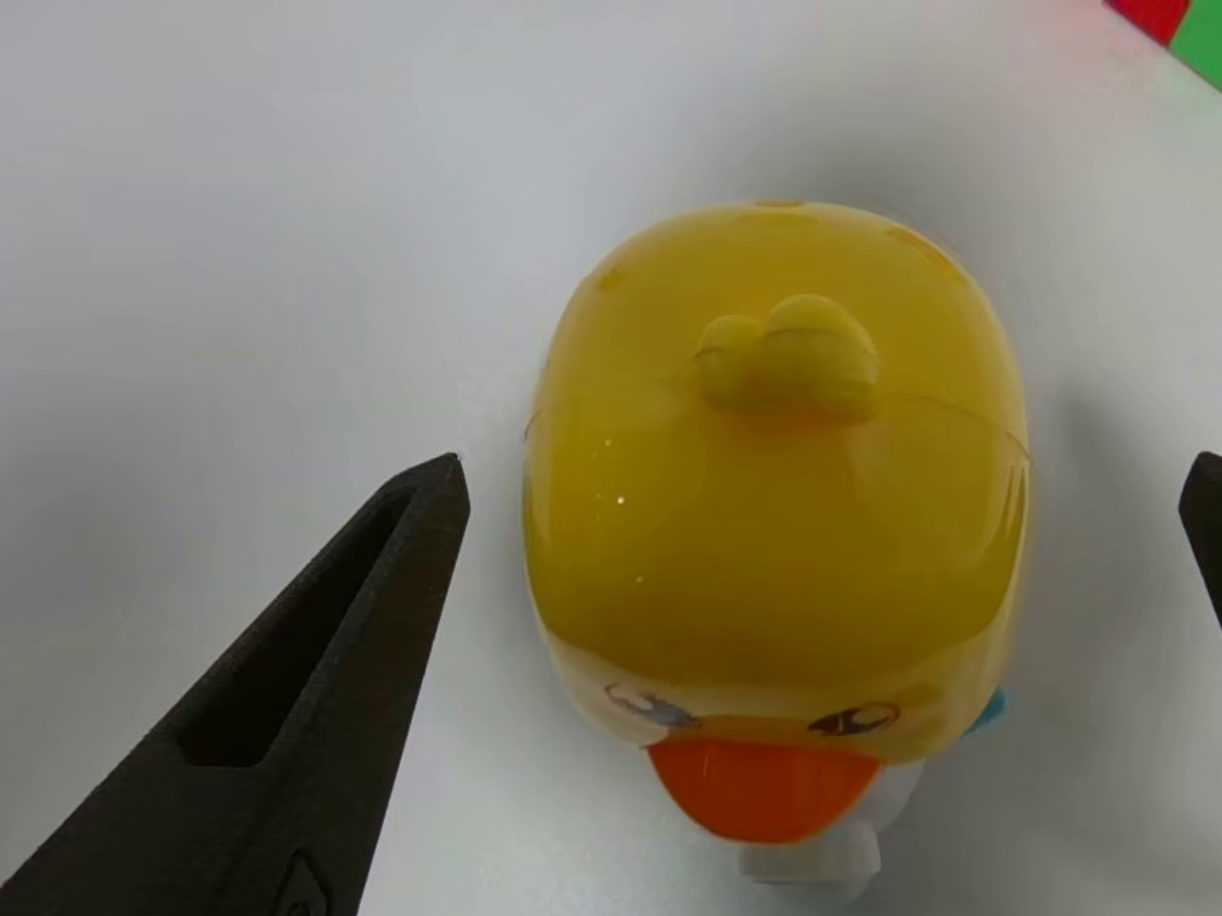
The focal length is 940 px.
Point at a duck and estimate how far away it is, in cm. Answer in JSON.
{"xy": [777, 502], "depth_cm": 7.0}
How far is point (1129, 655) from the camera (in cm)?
17.8
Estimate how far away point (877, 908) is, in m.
0.171
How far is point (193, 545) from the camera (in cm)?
19.7
